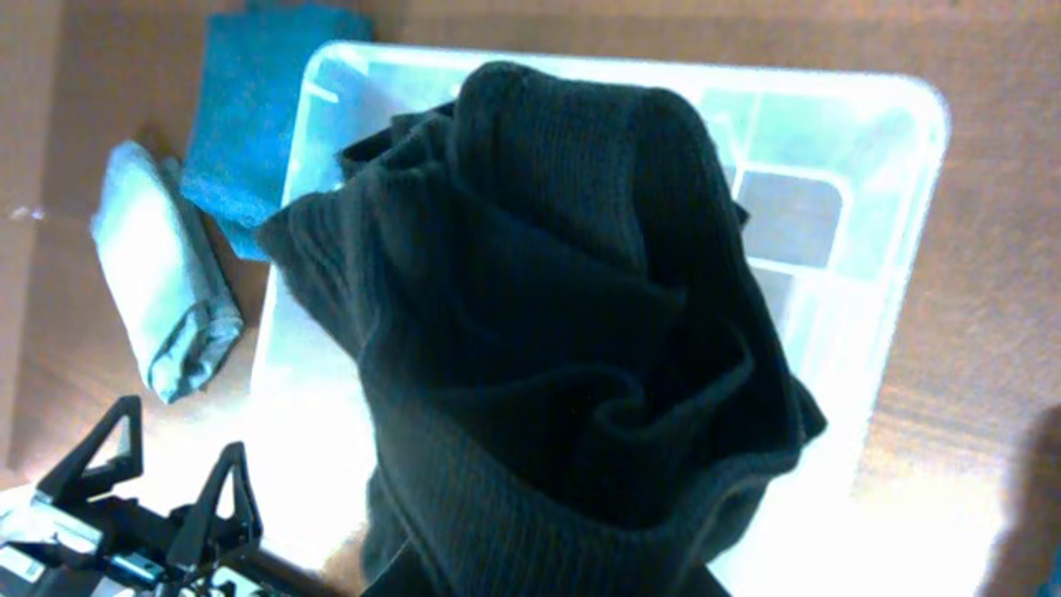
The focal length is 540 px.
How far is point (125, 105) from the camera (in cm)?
67.6
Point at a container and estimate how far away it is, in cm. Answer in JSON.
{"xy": [831, 138], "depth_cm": 32.2}
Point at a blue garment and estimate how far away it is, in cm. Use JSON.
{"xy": [262, 42], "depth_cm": 52.0}
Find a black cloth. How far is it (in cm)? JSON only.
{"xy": [518, 267], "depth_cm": 7.8}
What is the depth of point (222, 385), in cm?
60.8
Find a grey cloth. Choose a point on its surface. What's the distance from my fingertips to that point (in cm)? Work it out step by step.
Where the fingertips would meet: pixel (524, 494), depth ≈ 9.5 cm
Grey cloth: pixel (183, 320), depth ≈ 56.3 cm
Ahead = object depth − fingertip depth = 56.3 − 9.5 = 46.8 cm
Right of the fingertips ≈ -36.1 cm
Down from the fingertips ≈ -0.9 cm
Total distance = √(ahead² + right² + down²) = √(46.8² + (-36.1)² + (-0.9)²) = 59.1 cm
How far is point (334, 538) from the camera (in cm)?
54.0
